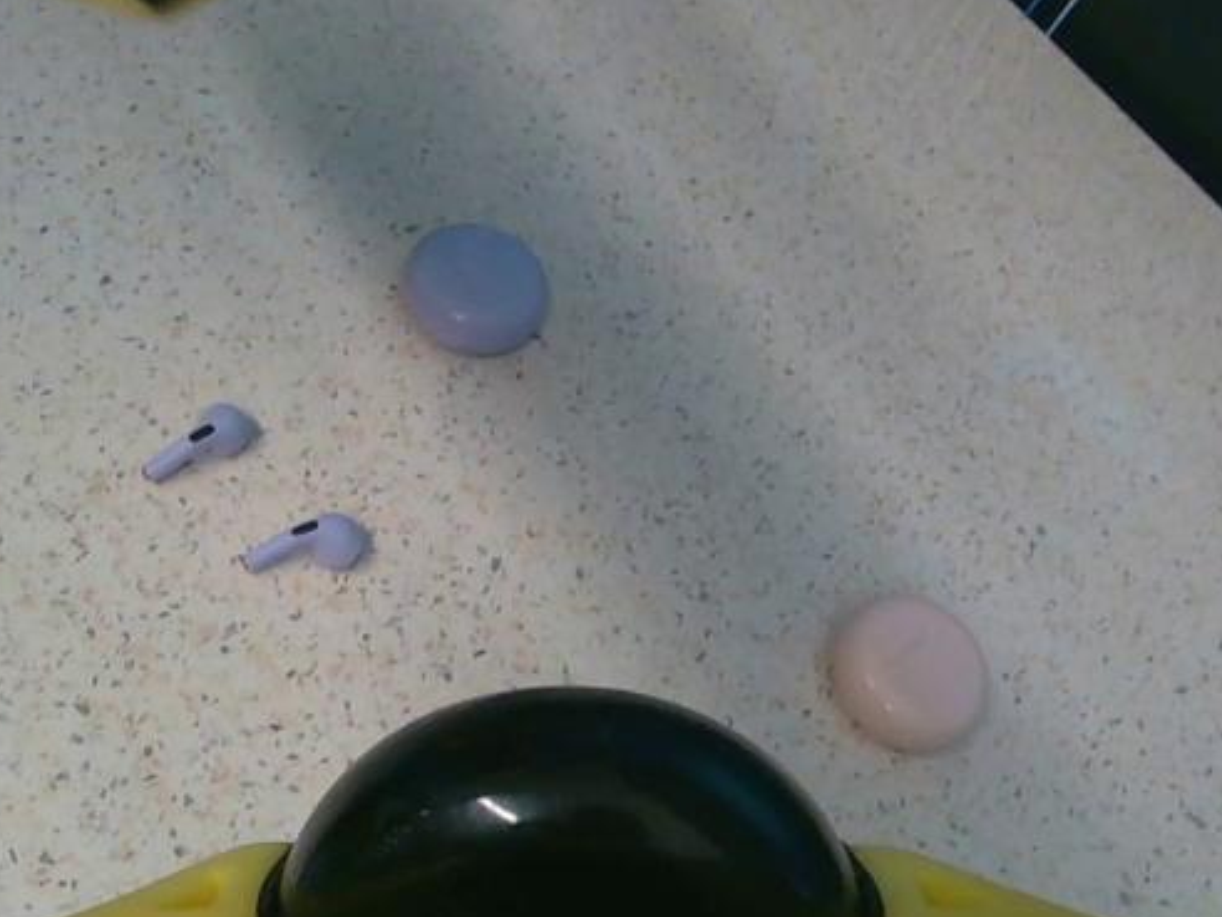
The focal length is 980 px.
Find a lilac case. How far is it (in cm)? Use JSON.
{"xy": [478, 287], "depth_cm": 32.2}
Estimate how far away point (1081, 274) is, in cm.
43.8
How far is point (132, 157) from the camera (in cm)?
33.6
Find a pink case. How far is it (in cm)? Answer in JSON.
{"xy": [910, 674], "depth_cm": 29.3}
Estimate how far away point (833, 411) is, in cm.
36.1
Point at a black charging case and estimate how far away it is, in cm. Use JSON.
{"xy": [570, 883], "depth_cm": 6.7}
